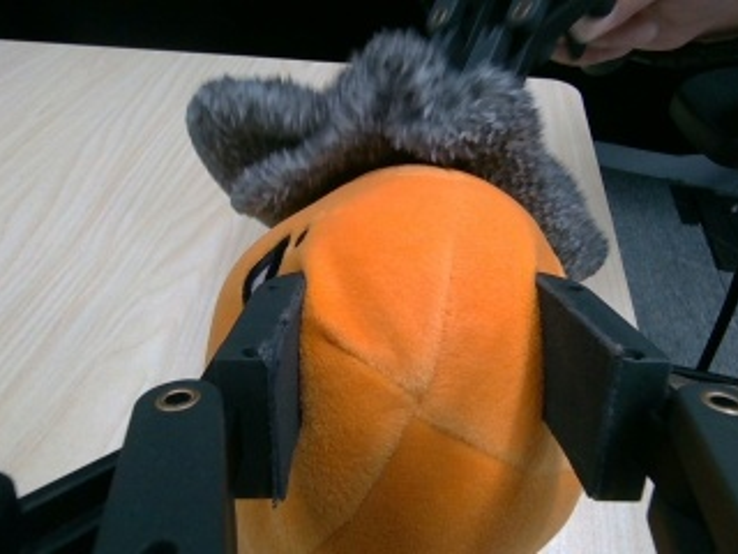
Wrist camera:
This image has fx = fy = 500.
Input: Which of the point at <612, 208> and the point at <720, 398> is at the front, depth-wise?
Output: point at <720, 398>
Input: If I'm looking through this camera, how far away is the point at <44, 58> in mm?
Output: 471
Input: Estimate the distance from the camera to the point at <457, 469>. Give it in mm.
Output: 85
Input: Say the depth of the point at <679, 407>. Give it in mm.
Output: 65
Input: Work out how far the point at <679, 407> is from the point at <457, 469>. Give it in mm.
Output: 36
Input: Tell me if the point at <522, 188> is nearer to the camera than 90 mm. True or false?
Output: False.
Input: For this image, determine the depth of the point at <266, 151>. Give it in mm.
Output: 144
